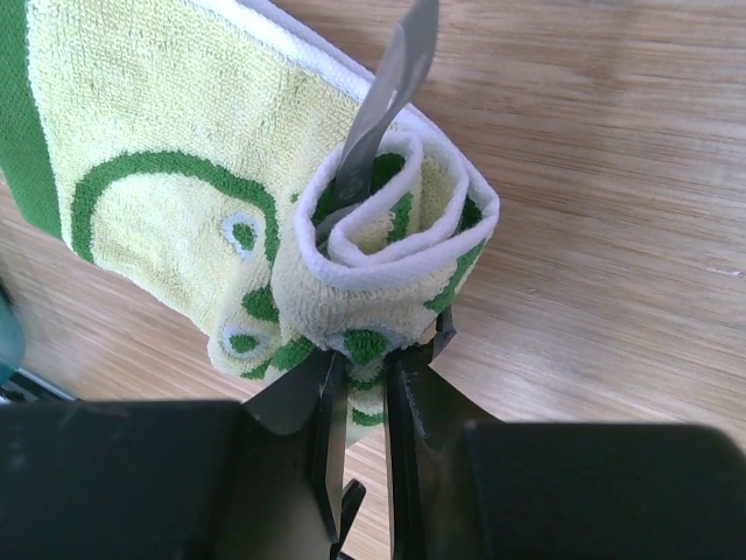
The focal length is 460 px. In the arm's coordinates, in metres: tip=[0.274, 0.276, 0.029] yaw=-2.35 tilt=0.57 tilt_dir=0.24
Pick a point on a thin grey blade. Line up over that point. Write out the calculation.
Thin grey blade: pixel (391, 93)
Where the gripper would land: (388, 308)
Offset right in the image ≈ 0.004 m
Offset up in the image ≈ 0.074 m
Image right, in the arm's axes = (cos(yaw), sin(yaw)) = (cos(-2.35), sin(-2.35)) = (-0.703, -0.711)
Image up, in the arm's axes = (-sin(yaw), cos(yaw)) = (0.711, -0.703)
Move = offset right × image right + offset up × image up = 0.004 × (-0.703, -0.711) + 0.074 × (0.711, -0.703) = (0.050, -0.055) m
Goal = tip + move = (0.274, 0.276) + (0.050, -0.055) = (0.324, 0.221) m
Distance to move = √(0.050² + (-0.055)²) = 0.074 m
Lined up before moving (within 0.02 m)? 0.074 ≥ 0.02, so no
